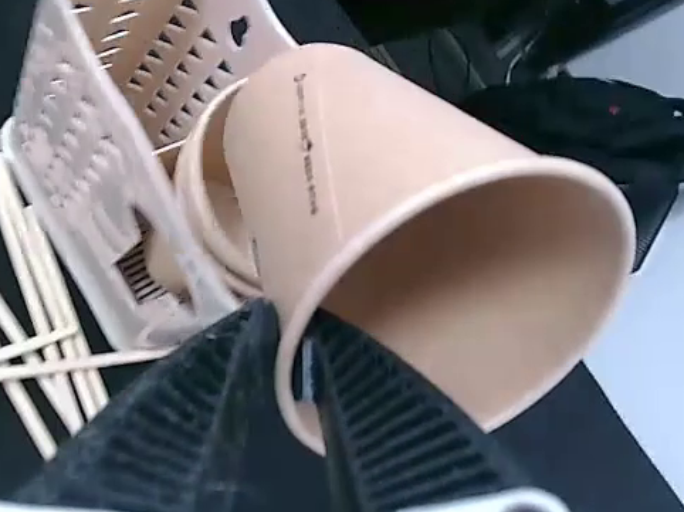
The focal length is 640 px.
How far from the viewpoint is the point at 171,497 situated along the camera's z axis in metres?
0.087

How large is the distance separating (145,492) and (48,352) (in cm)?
25.9

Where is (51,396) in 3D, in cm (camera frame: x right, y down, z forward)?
(-14.1, 6.8, 31.7)

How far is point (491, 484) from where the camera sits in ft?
0.295

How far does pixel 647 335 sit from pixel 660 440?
0.427ft

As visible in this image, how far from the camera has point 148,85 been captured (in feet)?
1.147

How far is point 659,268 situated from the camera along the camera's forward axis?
814 millimetres

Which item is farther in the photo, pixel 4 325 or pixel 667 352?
pixel 667 352

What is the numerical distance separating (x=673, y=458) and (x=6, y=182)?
2.158 ft

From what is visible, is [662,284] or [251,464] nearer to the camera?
[251,464]

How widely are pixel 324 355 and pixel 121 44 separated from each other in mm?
254

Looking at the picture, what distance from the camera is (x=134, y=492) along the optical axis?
0.283 ft

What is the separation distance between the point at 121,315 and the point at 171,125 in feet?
0.362

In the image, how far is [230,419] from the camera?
0.346ft

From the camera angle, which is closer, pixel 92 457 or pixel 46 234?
pixel 92 457

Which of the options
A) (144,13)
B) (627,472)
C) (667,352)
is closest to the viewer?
(144,13)

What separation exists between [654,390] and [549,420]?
298mm

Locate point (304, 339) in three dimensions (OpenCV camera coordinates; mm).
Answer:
(-7, 16, 127)

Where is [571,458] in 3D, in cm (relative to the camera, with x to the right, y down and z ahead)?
(17.2, 15.2, 49.8)

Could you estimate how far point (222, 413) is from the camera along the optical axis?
10.2 centimetres

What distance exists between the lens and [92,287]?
1.089ft

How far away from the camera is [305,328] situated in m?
0.127

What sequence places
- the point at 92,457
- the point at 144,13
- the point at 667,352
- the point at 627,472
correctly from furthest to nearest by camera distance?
the point at 667,352
the point at 627,472
the point at 144,13
the point at 92,457
